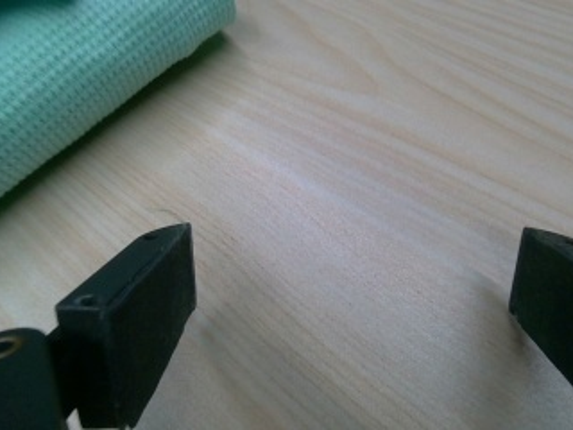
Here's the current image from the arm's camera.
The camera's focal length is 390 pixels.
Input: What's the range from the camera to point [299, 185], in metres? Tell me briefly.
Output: Measured from the camera, point [299, 185] is 0.124 metres away.
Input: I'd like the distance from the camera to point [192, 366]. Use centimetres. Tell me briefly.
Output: In camera coordinates, point [192, 366] has a depth of 10.2 centimetres.
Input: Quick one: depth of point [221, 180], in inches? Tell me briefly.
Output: The camera is separated from point [221, 180] by 5.1 inches.
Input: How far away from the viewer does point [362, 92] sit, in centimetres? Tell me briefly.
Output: Point [362, 92] sits 14.0 centimetres from the camera.
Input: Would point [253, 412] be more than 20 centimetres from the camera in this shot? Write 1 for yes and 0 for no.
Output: 0
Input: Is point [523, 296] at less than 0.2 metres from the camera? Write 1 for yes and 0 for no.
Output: 1
